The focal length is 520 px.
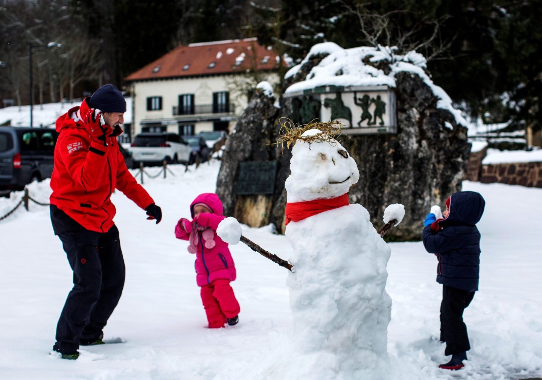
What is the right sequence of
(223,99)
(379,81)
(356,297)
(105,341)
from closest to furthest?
1. (356,297)
2. (105,341)
3. (379,81)
4. (223,99)

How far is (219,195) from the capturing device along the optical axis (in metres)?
9.09

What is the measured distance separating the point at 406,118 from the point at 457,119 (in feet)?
2.86

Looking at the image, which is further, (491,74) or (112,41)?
(112,41)

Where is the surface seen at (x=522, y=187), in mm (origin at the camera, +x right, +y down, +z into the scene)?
(6855, -67, 14250)

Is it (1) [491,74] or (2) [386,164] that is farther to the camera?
(1) [491,74]

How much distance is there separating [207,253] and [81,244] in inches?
50.3

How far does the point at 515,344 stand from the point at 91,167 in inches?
128

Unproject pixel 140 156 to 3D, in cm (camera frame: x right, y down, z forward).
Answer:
(-469, -121, 1884)

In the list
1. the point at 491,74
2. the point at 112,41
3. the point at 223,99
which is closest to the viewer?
the point at 491,74

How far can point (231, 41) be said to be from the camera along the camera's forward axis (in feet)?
136

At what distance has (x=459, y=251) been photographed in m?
3.67

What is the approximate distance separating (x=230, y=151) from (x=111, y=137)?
573 centimetres

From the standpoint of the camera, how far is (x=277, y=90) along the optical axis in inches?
637

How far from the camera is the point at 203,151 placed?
22.8m

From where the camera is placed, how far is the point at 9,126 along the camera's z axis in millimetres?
10859

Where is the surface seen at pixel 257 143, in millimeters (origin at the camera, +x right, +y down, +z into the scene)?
(-230, -807, 9023)

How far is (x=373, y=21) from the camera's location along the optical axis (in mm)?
10203

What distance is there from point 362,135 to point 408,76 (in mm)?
1229

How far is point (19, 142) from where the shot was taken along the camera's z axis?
10.8 meters

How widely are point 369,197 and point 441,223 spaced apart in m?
4.35

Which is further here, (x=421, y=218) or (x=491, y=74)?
(x=491, y=74)

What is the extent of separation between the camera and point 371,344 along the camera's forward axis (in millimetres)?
2805
